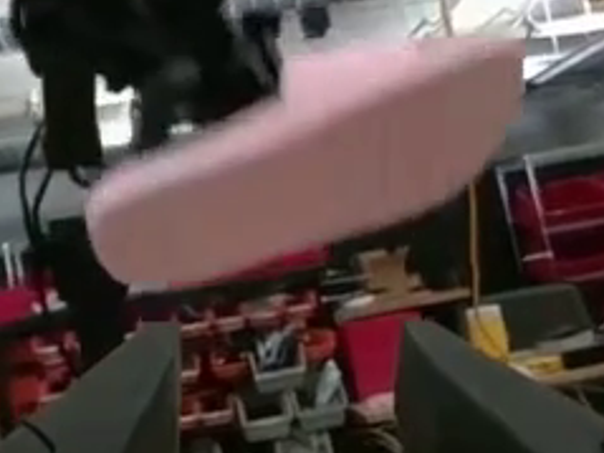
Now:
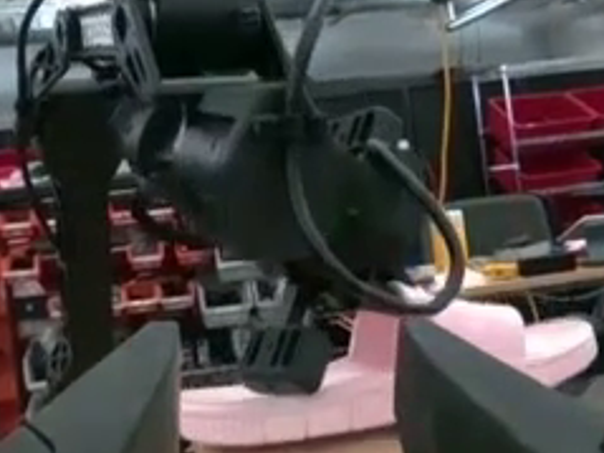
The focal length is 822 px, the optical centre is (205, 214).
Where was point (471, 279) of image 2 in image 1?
hidden
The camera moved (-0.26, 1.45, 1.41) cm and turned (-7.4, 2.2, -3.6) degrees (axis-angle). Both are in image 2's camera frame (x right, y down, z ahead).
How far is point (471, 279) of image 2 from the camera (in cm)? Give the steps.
In image 1: hidden, so can't triangulate
Estimated depth ≈ 240.1 cm
